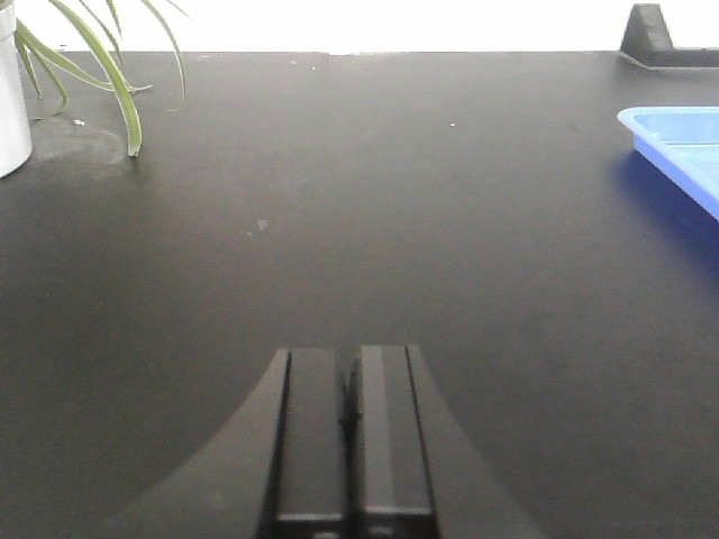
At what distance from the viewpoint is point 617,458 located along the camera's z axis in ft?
0.841

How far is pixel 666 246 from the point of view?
402mm

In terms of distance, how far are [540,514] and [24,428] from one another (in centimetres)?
24.0

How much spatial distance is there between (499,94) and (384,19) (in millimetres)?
248

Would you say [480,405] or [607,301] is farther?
[607,301]

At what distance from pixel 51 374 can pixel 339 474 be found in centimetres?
26.7

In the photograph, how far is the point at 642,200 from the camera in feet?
1.501

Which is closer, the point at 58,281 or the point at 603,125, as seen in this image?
the point at 58,281

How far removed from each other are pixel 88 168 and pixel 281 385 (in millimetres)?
466

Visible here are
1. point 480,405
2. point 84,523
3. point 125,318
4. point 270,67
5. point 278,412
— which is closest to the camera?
point 278,412

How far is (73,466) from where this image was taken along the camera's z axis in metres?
0.251

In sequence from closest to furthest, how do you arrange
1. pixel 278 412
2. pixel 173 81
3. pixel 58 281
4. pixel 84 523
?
pixel 278 412, pixel 84 523, pixel 58 281, pixel 173 81

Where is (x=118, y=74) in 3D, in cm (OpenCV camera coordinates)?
(-22.4, -16.7, 54.6)

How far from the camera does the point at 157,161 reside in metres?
0.518

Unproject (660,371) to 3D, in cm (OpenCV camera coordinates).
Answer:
(16.9, 6.8, 30.1)

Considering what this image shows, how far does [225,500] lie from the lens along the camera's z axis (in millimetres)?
71

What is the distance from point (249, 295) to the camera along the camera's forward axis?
354 millimetres

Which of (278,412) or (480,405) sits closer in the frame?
(278,412)

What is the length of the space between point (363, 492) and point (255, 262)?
0.314 metres

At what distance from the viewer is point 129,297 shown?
0.352m

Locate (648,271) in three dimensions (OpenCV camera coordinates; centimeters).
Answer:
(20.4, 1.8, 37.8)

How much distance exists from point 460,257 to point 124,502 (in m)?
0.254

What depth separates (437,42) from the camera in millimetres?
843
